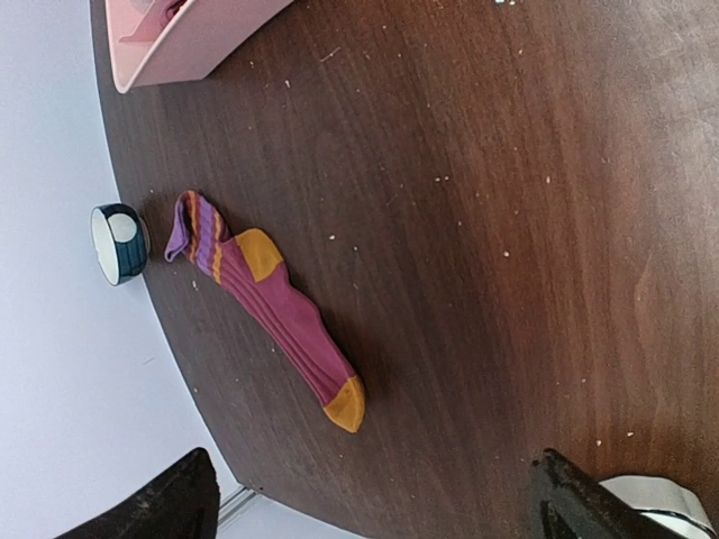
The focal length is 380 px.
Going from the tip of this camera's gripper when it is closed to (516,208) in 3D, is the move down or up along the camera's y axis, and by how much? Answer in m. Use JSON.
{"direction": "up", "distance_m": 0.093}

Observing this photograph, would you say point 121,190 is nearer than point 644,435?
No

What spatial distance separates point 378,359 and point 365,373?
0.071 ft

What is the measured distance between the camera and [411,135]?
213 millimetres

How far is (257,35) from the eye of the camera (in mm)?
250

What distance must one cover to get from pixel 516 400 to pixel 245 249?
247 millimetres

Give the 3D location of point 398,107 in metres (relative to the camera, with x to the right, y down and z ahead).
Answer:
(0.017, -0.104, 0.211)

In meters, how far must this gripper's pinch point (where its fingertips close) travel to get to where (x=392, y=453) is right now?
0.25

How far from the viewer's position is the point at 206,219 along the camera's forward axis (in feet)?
1.16

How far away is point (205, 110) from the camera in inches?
12.34

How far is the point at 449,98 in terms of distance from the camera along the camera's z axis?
19.2 cm

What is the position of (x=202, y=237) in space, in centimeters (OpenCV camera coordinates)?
(-17.4, -4.6, 36.8)

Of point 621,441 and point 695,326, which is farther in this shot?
point 621,441

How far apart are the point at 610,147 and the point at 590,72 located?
39 millimetres

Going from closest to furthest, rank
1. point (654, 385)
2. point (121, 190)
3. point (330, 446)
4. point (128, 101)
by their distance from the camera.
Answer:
point (654, 385), point (330, 446), point (128, 101), point (121, 190)

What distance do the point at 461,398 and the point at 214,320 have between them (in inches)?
11.81

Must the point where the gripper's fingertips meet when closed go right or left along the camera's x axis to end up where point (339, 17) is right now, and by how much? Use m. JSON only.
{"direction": "left", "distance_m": 0.021}

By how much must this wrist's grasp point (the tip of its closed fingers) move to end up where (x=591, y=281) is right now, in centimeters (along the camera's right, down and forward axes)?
(11.8, -5.3, 8.7)

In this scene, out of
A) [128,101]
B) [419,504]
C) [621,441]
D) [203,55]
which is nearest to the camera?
[621,441]

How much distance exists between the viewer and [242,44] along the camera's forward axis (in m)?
0.26

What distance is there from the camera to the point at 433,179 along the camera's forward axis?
21.5 cm

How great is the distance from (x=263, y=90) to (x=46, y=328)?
0.48 metres

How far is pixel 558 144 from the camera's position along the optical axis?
168 millimetres

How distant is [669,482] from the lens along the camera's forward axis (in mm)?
169

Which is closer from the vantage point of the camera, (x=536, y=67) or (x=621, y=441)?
(x=536, y=67)

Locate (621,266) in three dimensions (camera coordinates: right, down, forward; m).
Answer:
(0.132, -0.008, 0.168)

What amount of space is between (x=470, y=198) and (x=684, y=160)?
0.396 ft
